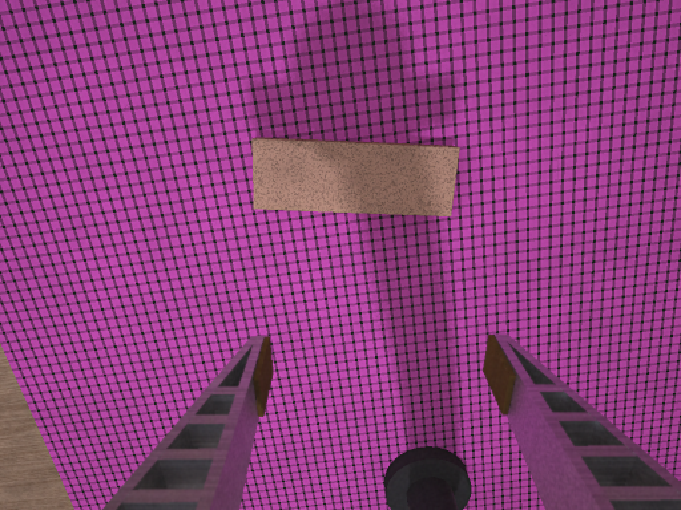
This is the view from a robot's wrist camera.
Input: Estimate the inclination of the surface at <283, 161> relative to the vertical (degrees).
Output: 90
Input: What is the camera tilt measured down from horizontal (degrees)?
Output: 72
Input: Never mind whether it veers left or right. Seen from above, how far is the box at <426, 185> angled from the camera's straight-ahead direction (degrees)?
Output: 85
